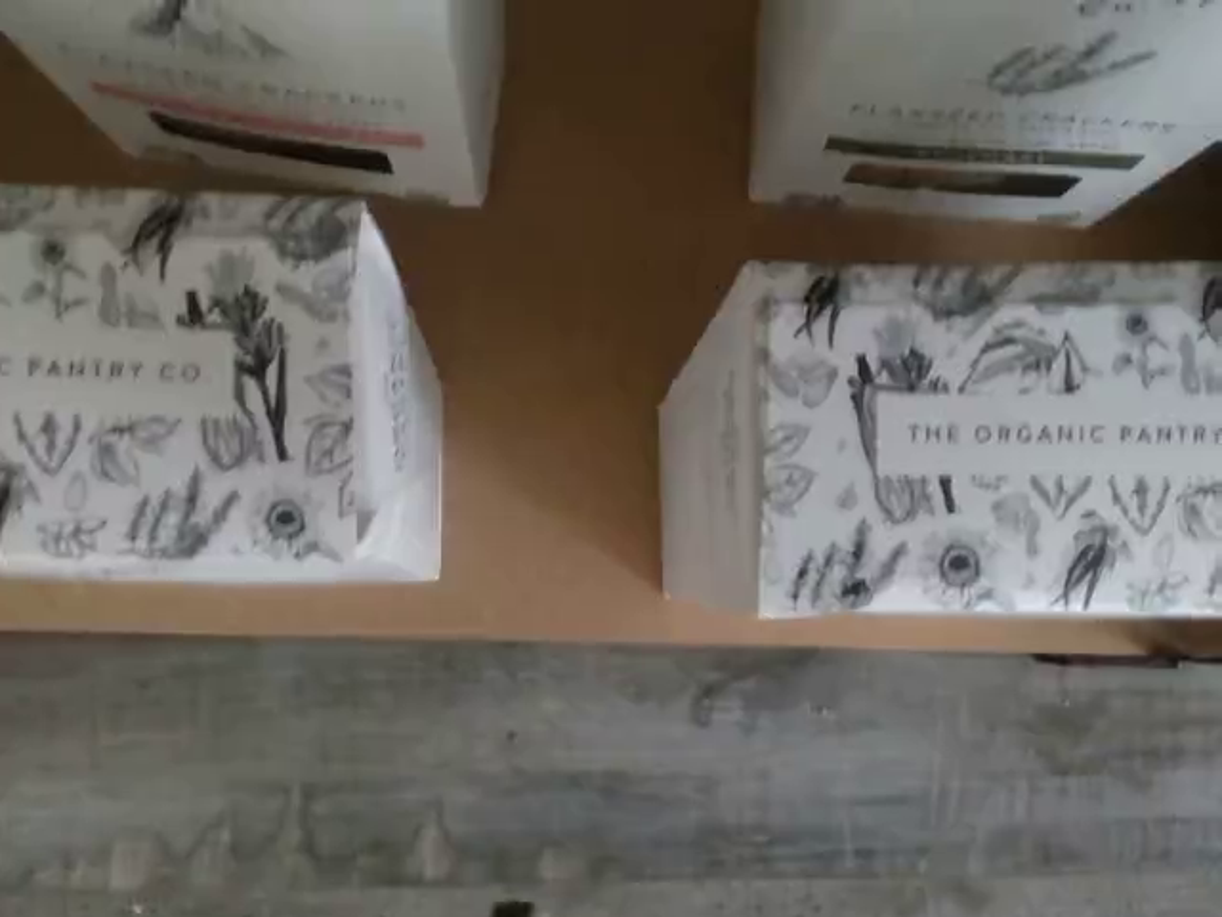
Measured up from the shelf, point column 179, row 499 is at 18.5 centimetres.
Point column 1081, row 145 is 7.0 centimetres above the shelf.
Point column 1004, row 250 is 0.0 centimetres above the shelf.
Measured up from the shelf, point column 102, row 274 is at 18.7 centimetres.
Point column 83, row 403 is 18.6 centimetres above the shelf.
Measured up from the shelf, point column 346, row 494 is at 18.5 centimetres.
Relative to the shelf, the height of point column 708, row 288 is 0.0 centimetres.
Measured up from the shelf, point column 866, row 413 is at 18.7 centimetres.
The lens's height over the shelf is 38.6 centimetres.
